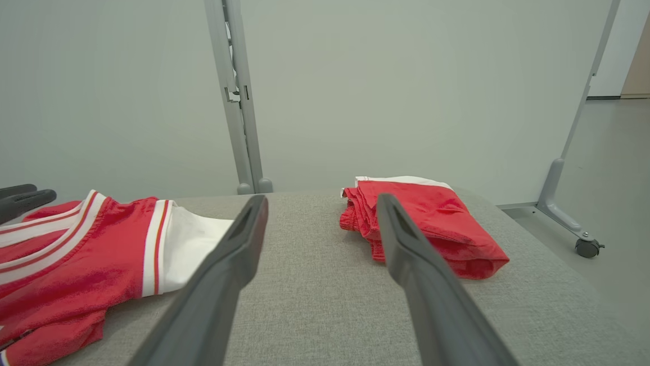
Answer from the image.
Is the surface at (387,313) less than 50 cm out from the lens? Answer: Yes
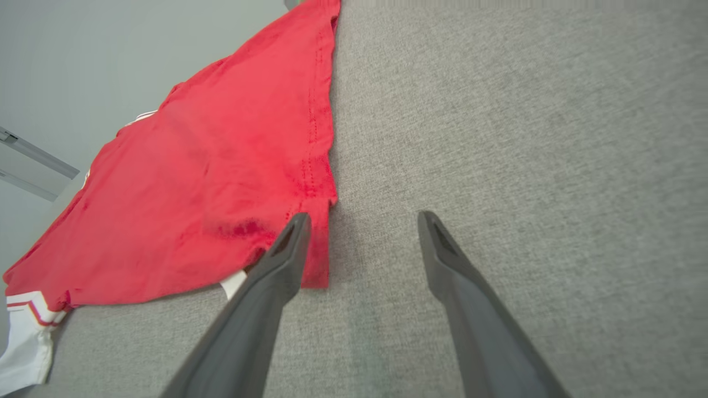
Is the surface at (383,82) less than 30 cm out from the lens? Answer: Yes
